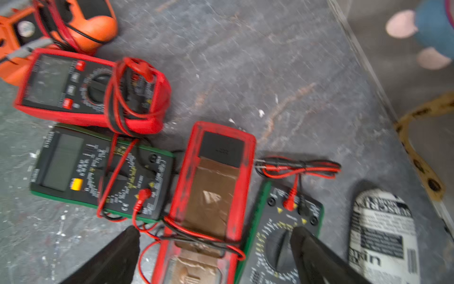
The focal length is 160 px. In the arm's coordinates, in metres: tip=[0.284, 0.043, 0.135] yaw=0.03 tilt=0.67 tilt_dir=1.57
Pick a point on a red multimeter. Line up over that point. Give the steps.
Red multimeter: at (76, 89)
Spot straight below the gripper: (218, 206)
Error right in the picture: about -0.168 m
Error up in the picture: about 0.125 m
Picture right, in the arm's axes = (cos(yaw), sin(yaw)) = (cos(0.03), sin(0.03)) = (1.000, 0.030)
Picture up, in the arm's axes = (-sin(yaw), cos(yaw)) = (-0.030, 1.000)
Move = error right * picture right + error up * picture up = -0.168 * (1.000, 0.030) + 0.125 * (-0.030, 1.000) = (-0.172, 0.120) m
New position = tip + move = (0.284, 0.043) + (-0.172, 0.120) = (0.112, 0.163) m
Distance to move = sqrt((-0.172)^2 + 0.120^2) = 0.210 m
Already lined up (within 0.02 m)? 0.210 >= 0.02, so no
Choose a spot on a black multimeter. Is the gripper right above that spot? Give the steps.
Black multimeter: at (68, 172)
Spot straight below the gripper: (218, 206)
Error right in the picture: about -0.180 m
Error up in the picture: about 0.035 m
Picture right, in the arm's axes = (cos(yaw), sin(yaw)) = (cos(0.03), sin(0.03)) = (1.000, 0.030)
Picture up, in the arm's axes = (-sin(yaw), cos(yaw)) = (-0.030, 1.000)
Move = error right * picture right + error up * picture up = -0.180 * (1.000, 0.030) + 0.035 * (-0.030, 1.000) = (-0.181, 0.030) m
New position = tip + move = (0.284, 0.043) + (-0.181, 0.030) = (0.103, 0.073) m
Distance to move = sqrt((-0.181)^2 + 0.030^2) = 0.183 m
Lined up (within 0.02 m)? 0.183 >= 0.02, so no
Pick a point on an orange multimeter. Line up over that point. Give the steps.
Orange multimeter: at (74, 26)
Spot straight below the gripper: (218, 206)
Error right in the picture: about -0.190 m
Error up in the picture: about 0.212 m
Picture right, in the arm's axes = (cos(yaw), sin(yaw)) = (cos(0.03), sin(0.03)) = (1.000, 0.030)
Picture up, in the arm's axes = (-sin(yaw), cos(yaw)) = (-0.030, 1.000)
Move = error right * picture right + error up * picture up = -0.190 * (1.000, 0.030) + 0.212 * (-0.030, 1.000) = (-0.196, 0.206) m
New position = tip + move = (0.284, 0.043) + (-0.196, 0.206) = (0.088, 0.249) m
Distance to move = sqrt((-0.196)^2 + 0.206^2) = 0.284 m
Already lined up (within 0.02 m)? 0.284 >= 0.02, so no
